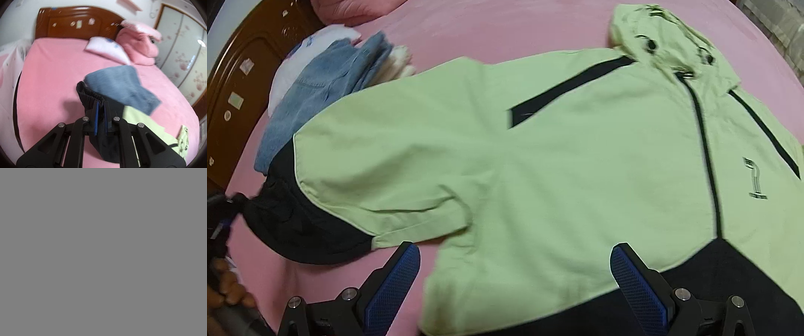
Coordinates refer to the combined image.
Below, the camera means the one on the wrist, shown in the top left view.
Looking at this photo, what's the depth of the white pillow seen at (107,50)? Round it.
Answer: 44 cm
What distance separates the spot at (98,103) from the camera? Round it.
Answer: 11 cm
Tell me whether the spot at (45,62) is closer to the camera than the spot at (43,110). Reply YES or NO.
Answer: NO
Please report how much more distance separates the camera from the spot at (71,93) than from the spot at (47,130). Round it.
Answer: 10 cm
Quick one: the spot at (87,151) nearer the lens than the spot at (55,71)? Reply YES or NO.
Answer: YES
